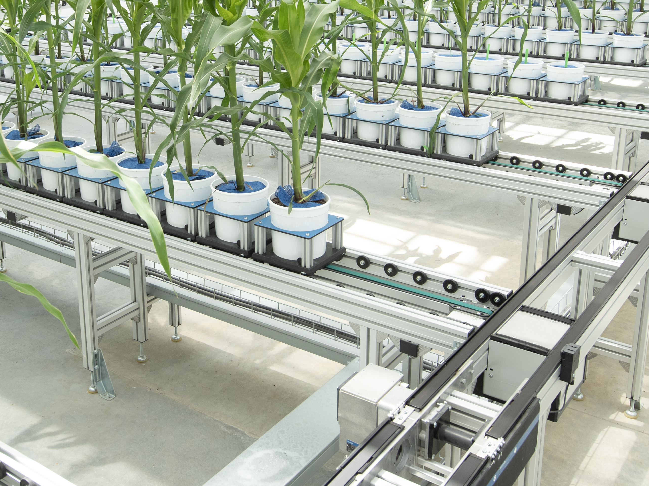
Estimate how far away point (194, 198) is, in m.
1.957
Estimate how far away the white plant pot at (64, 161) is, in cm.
219.1
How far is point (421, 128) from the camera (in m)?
2.473
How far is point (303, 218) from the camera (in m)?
1.777
